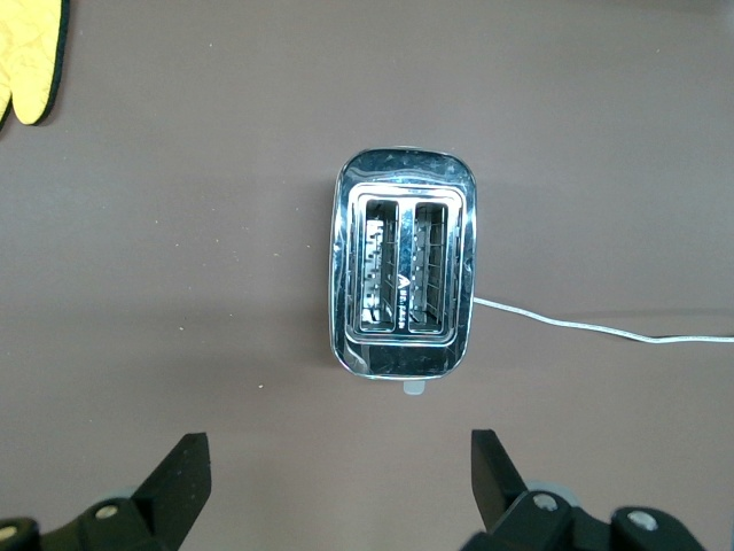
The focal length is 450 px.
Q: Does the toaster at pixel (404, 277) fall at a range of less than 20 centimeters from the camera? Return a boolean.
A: false
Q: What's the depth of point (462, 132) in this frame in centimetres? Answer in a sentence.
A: Looking through the camera, point (462, 132) is about 64.2 centimeters away.
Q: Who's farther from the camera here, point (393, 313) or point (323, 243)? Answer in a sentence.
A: Checking point (393, 313) against point (323, 243), the farther from the camera turns out to be point (323, 243).
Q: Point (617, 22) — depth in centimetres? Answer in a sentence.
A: From the viewpoint of this photo, point (617, 22) is 63.8 centimeters away.
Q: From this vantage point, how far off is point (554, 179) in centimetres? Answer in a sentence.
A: From the lens, point (554, 179) is about 65.1 centimeters away.
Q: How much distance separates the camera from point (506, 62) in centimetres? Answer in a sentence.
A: Point (506, 62) is at a depth of 63.7 centimeters.
